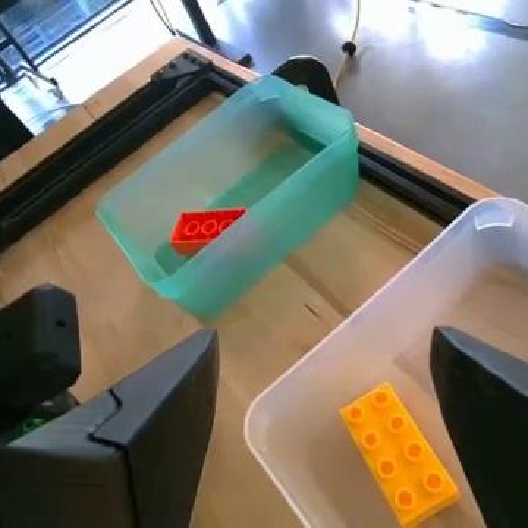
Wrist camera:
How far ahead of the fingertips is the teal bin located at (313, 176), measured along the gripper's pointing direction?
Options: 16.4 in | 9.4 in
9.4 in
Estimate the distance from the fingertips to the yellow-orange block.
Options: 3.0 in | 6.2 in
6.2 in
